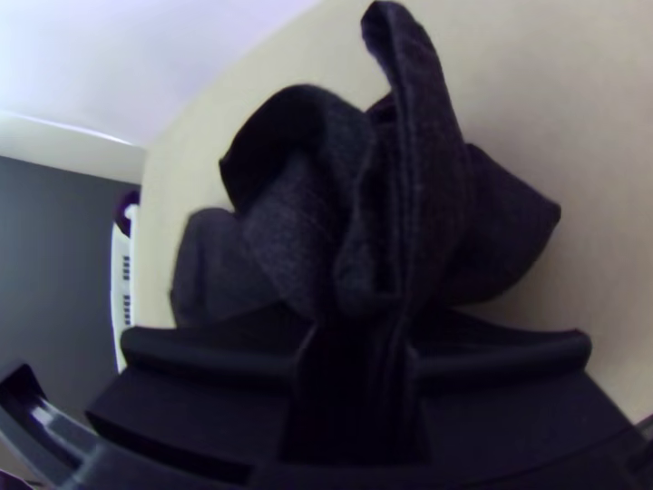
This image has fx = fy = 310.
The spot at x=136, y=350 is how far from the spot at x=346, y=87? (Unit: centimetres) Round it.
Approximately 21 centimetres.
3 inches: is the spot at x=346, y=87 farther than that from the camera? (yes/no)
Yes.
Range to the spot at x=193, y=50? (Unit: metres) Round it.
Approximately 0.45 metres.
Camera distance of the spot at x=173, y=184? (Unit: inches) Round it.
Approximately 16 inches.
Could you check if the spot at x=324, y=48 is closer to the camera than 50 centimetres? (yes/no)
Yes.
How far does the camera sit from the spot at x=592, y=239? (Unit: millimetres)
Approximately 102 millimetres.
